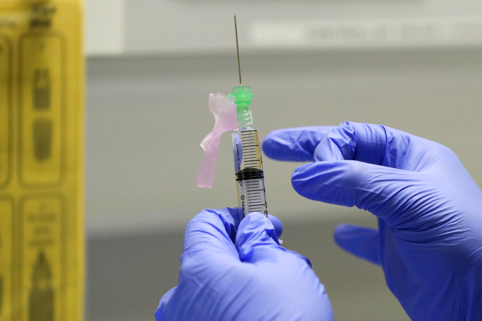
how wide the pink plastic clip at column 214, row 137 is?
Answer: 0.4 inches
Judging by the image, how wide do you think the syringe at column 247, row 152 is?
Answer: 0.4 inches
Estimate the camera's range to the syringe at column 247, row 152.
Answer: 5.8 inches
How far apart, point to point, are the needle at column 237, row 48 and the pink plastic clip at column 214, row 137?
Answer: 1.3 inches
